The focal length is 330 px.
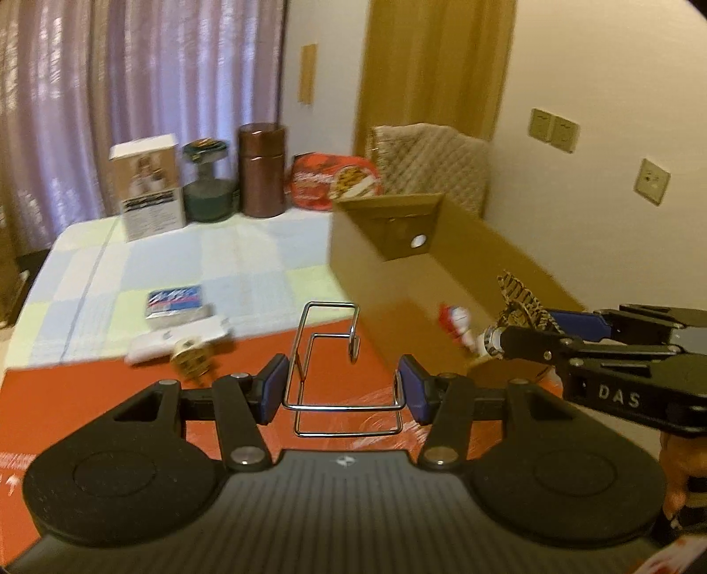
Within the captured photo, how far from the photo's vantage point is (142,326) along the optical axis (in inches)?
16.00

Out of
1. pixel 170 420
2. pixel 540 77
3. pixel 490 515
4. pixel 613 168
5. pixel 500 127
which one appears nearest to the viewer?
pixel 490 515

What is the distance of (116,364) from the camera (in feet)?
1.14

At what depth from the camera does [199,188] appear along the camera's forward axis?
605 millimetres

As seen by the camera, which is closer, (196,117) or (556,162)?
(556,162)

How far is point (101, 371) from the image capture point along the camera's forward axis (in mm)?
332

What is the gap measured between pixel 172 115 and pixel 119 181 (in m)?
0.95

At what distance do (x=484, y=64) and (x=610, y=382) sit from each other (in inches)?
39.76

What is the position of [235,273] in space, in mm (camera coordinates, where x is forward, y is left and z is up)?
(527, 182, 13)

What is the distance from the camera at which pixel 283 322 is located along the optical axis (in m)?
0.45

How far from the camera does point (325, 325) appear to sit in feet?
1.50

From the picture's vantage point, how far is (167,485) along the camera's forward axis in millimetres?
46

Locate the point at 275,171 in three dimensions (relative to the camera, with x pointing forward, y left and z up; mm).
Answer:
(652, 147, 227)

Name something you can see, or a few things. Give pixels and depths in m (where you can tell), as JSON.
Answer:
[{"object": "white carton", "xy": [148, 185], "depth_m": 0.530}, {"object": "red food pack", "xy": [336, 181], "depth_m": 0.705}, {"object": "white remote-like bar", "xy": [177, 338], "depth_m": 0.366}, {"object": "cream plug", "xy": [192, 360], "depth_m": 0.343}, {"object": "green jar", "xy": [208, 185], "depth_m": 0.612}, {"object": "blue-labelled clear box", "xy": [177, 302]}]

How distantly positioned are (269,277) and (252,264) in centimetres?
5.0

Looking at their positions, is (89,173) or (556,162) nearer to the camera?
(556,162)

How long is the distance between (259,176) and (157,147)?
222 mm

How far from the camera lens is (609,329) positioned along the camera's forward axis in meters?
0.15
